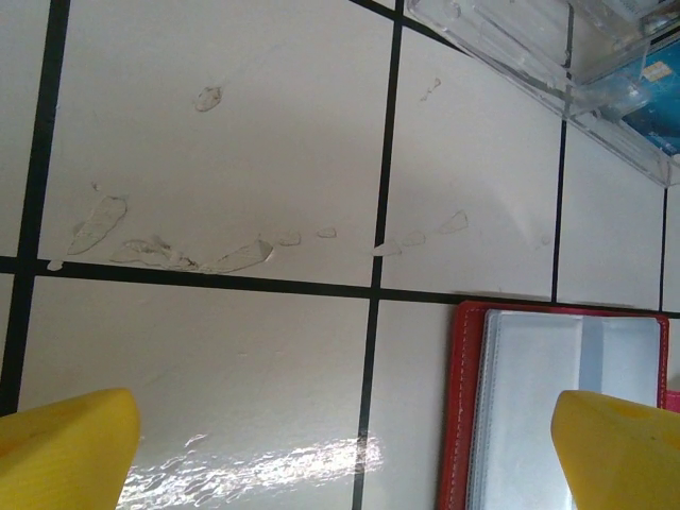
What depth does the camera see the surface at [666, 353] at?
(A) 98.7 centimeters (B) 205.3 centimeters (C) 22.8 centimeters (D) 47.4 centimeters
(C)
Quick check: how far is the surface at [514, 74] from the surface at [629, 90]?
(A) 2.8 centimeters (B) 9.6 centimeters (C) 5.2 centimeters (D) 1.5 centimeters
(C)
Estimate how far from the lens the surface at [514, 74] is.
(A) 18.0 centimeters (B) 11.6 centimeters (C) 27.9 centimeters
(A)
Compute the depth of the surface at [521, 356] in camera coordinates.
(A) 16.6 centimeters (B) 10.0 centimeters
(A)
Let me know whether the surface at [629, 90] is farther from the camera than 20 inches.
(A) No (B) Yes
(A)
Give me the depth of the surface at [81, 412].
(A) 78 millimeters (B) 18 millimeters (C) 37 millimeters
(A)
